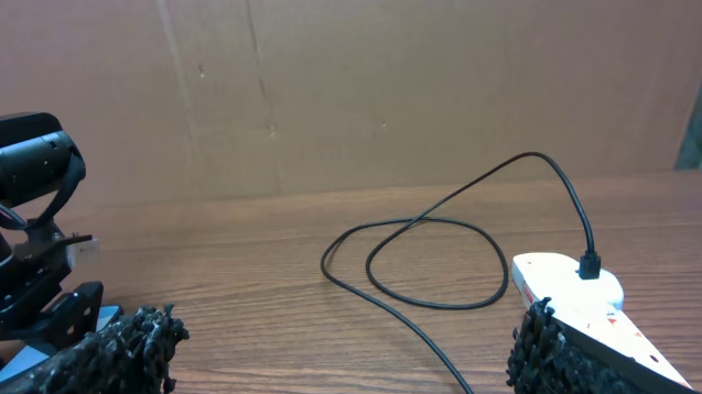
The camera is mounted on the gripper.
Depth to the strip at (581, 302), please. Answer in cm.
Its depth is about 26.9 cm.
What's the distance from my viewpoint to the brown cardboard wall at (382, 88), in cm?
Maybe 55.5 cm.
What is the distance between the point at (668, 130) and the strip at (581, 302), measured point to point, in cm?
roughly 45.7 cm
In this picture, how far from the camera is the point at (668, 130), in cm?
Estimated at 54.7 cm.
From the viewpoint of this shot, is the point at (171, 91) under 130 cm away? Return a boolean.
True
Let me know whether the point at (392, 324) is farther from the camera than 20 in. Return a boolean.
False
